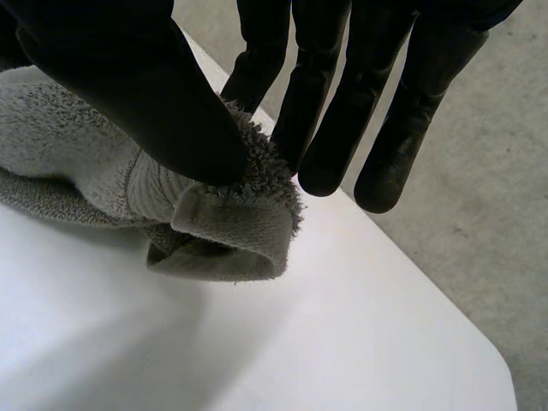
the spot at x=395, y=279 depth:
22.3 inches.
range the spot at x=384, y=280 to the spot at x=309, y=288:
7.6 inches.
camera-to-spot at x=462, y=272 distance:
25.2 inches.
